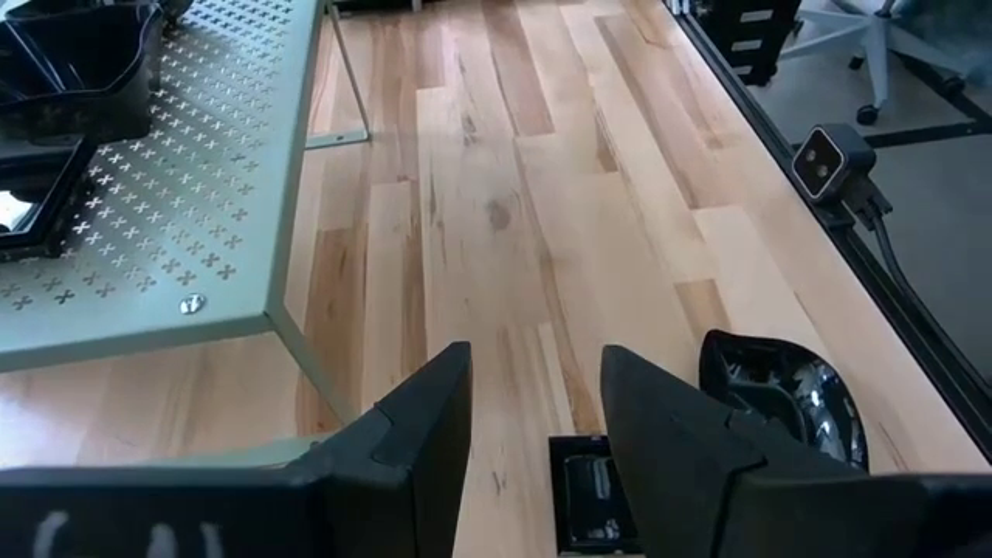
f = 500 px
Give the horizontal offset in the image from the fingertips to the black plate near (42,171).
left: 21.0 centimetres
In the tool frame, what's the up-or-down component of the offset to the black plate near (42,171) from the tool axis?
up: 2.7 centimetres
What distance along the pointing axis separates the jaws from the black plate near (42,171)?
12.3 centimetres
